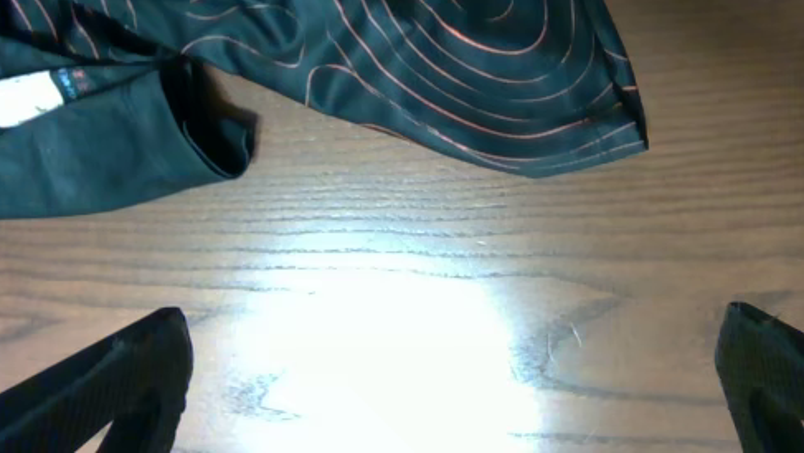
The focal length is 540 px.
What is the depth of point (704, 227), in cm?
24.6
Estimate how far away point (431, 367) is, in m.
0.258
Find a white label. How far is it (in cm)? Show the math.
Position in the image: (15, 100)
Endpoints: (8, 80), (17, 125)
Size in the image = sqrt((17 - 8)**2 + (125 - 80)**2) = 46 px
Real size ~ 2.2 cm
Distance from the camera = focal length * real size / size in the image = 540 * 2.2 / 46 = 25.8 cm
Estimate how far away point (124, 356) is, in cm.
7.7
